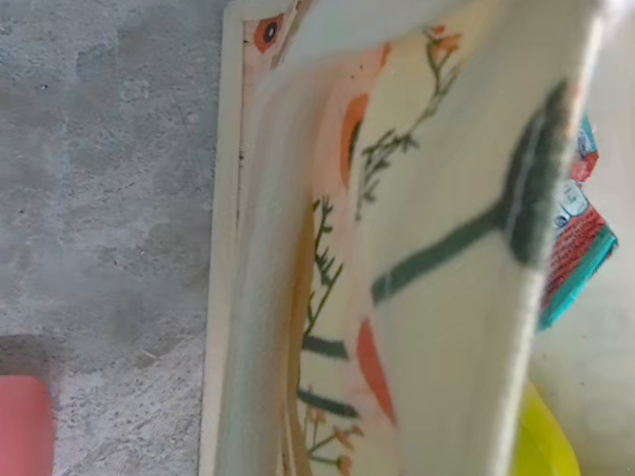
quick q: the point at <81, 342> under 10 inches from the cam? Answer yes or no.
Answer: no
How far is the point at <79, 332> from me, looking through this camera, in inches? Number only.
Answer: 12.6
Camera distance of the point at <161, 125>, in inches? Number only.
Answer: 13.5
